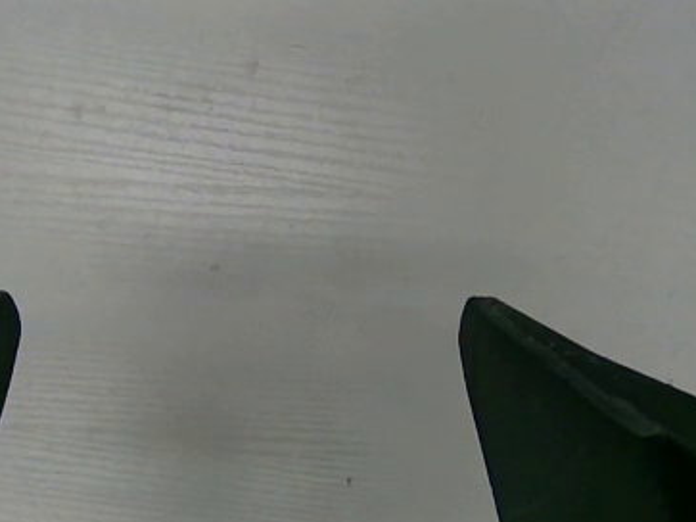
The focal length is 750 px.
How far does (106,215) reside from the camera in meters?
0.26

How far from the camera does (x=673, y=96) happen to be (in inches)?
11.52

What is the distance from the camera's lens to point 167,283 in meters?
0.27

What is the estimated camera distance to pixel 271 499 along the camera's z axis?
27.7 cm

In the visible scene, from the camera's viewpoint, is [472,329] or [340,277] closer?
[472,329]

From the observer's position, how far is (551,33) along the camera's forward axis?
28.4 centimetres

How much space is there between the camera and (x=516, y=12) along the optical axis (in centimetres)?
28.2

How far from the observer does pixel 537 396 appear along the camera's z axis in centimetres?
11.4

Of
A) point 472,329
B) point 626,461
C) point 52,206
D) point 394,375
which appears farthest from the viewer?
point 394,375

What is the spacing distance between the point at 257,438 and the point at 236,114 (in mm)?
118

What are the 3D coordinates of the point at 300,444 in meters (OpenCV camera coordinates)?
(-0.018, 0.067, 0.277)

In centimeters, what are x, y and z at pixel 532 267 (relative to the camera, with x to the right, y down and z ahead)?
(6.7, 0.2, 28.7)

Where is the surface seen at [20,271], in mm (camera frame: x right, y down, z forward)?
(-118, 4, 258)

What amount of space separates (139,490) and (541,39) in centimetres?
22.2

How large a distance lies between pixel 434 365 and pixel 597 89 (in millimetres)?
120

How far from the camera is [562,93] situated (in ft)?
0.94

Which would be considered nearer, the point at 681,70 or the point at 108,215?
the point at 108,215

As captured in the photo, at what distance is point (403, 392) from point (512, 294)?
0.05 meters

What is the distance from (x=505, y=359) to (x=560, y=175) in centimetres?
17.5

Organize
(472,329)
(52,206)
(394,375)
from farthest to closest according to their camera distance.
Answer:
(394,375)
(52,206)
(472,329)

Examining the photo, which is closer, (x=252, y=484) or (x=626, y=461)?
(x=626, y=461)

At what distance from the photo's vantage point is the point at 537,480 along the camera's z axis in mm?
114

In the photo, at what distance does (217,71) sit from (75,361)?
0.12m
